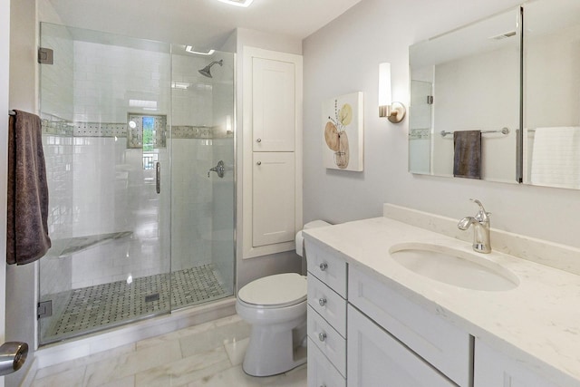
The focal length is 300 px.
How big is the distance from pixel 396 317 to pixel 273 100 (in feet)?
6.45

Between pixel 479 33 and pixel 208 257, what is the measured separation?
258 centimetres

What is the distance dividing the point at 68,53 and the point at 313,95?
1.87 meters

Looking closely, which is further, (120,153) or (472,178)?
(120,153)

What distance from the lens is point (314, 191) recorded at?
2527 mm

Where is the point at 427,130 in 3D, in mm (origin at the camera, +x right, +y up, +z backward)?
(688, 318, -1527)

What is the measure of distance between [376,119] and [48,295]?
2.38 m

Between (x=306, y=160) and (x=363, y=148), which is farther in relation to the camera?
(x=306, y=160)

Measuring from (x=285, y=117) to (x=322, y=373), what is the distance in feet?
6.14

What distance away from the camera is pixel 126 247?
2699 mm

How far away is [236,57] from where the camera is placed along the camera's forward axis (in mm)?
2340

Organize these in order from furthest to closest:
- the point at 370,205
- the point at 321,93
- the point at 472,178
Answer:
the point at 321,93 > the point at 370,205 > the point at 472,178

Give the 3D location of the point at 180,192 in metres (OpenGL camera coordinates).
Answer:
(-1.01, 0.01, -2.82)

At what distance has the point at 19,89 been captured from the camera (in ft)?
5.03

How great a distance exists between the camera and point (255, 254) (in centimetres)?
252

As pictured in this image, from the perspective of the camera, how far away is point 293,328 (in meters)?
1.80

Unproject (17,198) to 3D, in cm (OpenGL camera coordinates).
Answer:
(-114, -2, -128)

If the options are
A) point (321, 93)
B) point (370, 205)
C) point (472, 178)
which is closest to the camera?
point (472, 178)

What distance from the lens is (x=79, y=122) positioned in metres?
2.48

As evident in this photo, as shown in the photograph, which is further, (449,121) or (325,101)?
(325,101)

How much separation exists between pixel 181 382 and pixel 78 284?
1478mm

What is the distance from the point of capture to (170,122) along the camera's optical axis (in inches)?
106

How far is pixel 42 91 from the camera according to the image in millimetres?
1847
